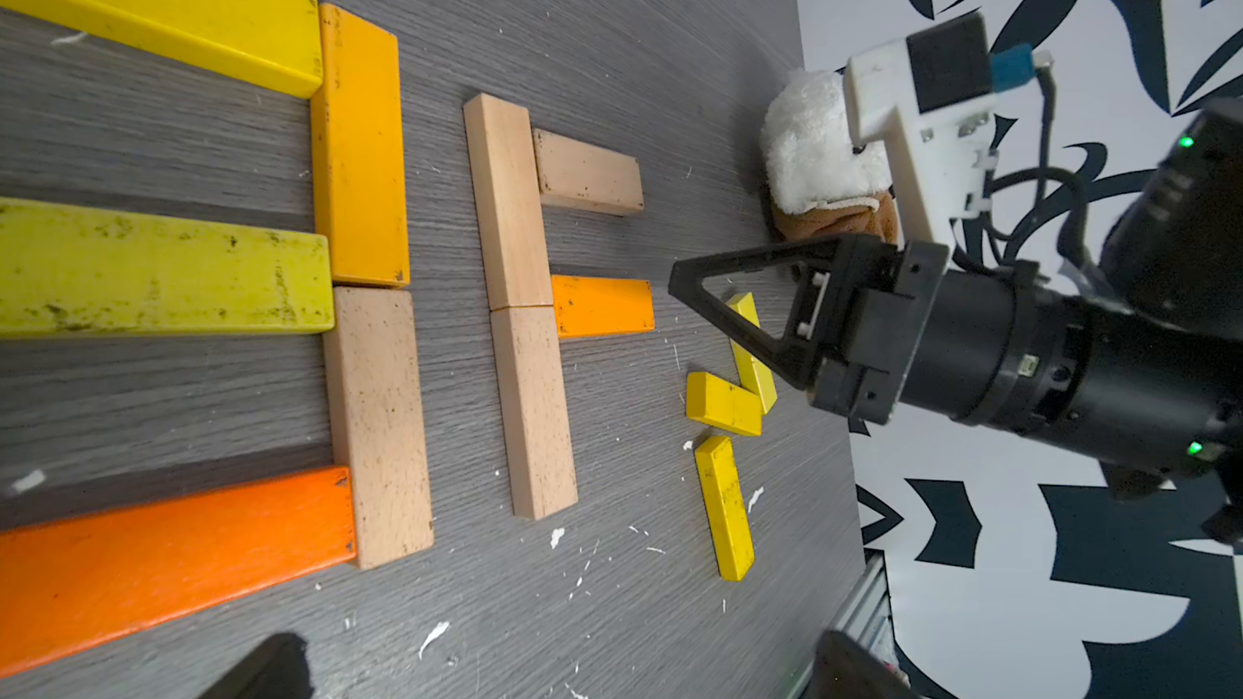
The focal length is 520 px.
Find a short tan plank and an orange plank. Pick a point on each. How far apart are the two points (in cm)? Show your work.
Short tan plank: at (373, 342), depth ≈ 18.3 cm
Orange plank: at (51, 590), depth ≈ 12.0 cm
Gap in the image plane ≈ 7.8 cm
Depth gap = 18.3 − 12.0 = 6.3 cm
Distance = √(gap in the image plane² + depth gap²) = √(7.8² + 6.3²) = 10.0 cm
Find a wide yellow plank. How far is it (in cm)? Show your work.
Location: (19, 267)
Opposite edges: (121, 212), (121, 332)
Apparent span = 332 − 212 = 120 px
Real span ≈ 2.9 cm
Depth = focal length × real span ÷ apparent span = 520 × 2.9 ÷ 120 = 12.6 cm
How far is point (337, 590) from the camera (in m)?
0.181
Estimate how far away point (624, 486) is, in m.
0.306
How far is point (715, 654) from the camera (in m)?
0.363
